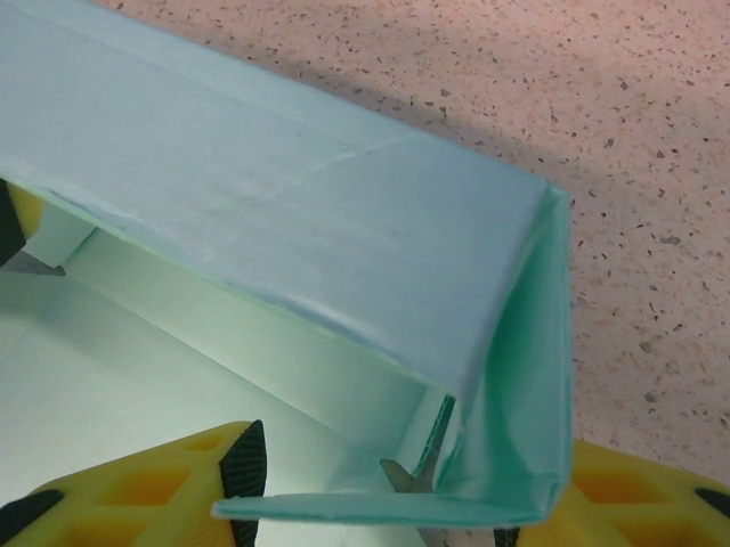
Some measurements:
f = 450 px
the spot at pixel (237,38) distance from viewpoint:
21.2 cm.
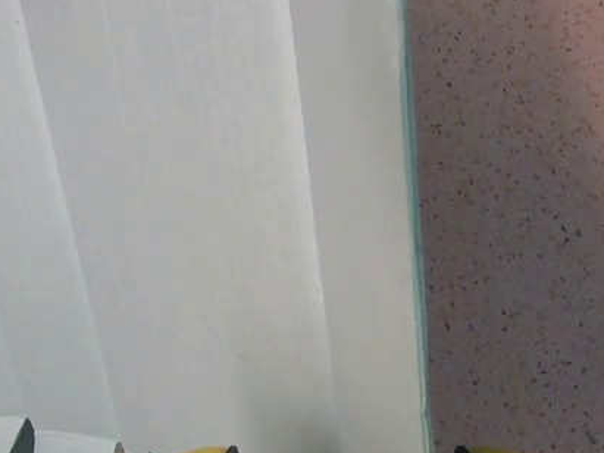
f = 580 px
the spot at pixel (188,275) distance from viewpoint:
13.3 cm.
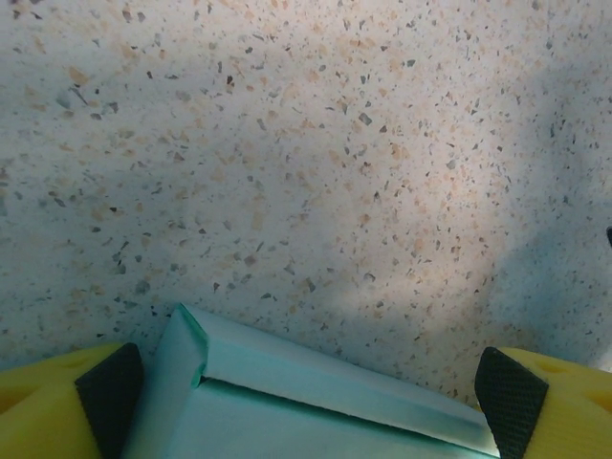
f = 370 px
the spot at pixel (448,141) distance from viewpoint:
13.7 cm.
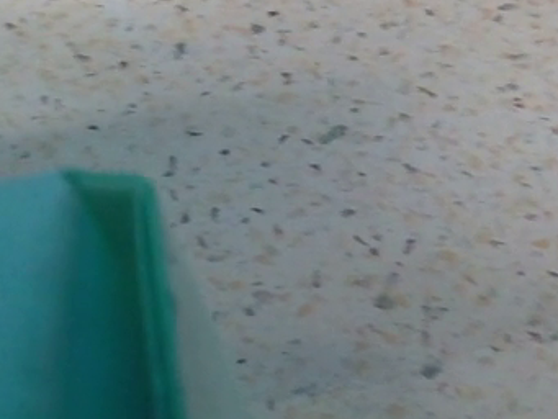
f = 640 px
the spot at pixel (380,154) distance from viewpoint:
15.1 cm.
